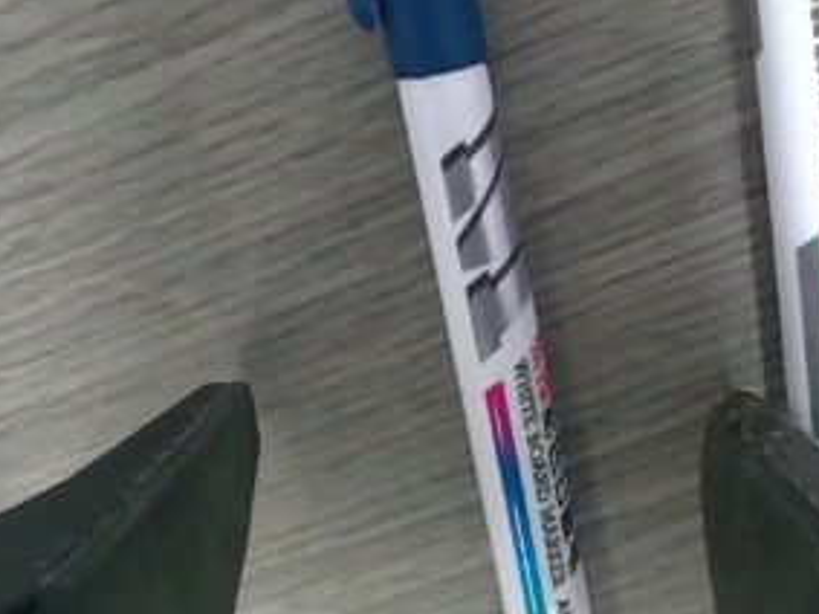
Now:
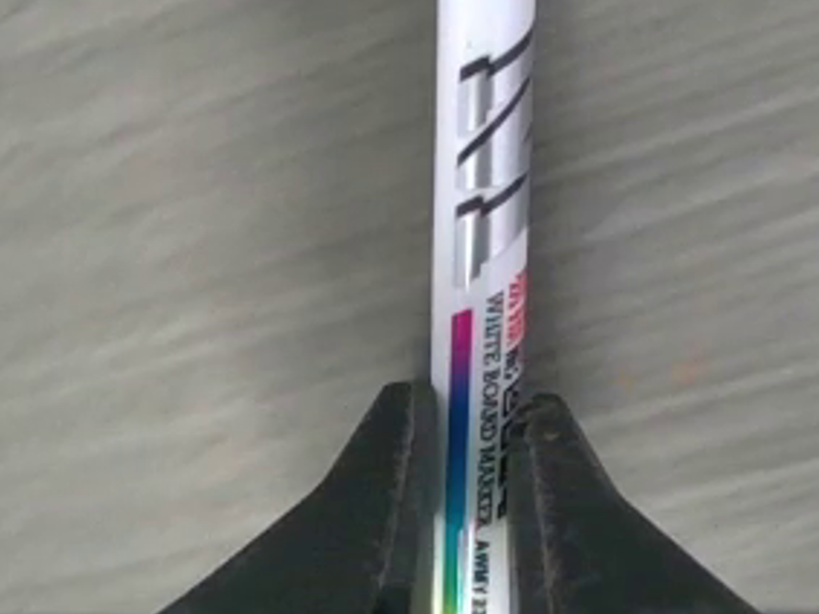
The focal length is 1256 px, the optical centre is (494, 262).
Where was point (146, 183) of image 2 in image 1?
hidden
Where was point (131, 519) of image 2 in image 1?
out of view
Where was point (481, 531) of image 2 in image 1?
on the gripper
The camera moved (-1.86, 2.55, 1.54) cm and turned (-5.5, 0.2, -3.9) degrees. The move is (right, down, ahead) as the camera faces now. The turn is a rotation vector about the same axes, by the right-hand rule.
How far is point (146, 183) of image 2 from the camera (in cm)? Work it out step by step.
Match in image 1: hidden, so can't triangulate
Depth ~ 14.9 cm
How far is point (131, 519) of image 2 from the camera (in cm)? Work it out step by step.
Match in image 1: out of view, so can't triangulate
Depth ~ 16.5 cm
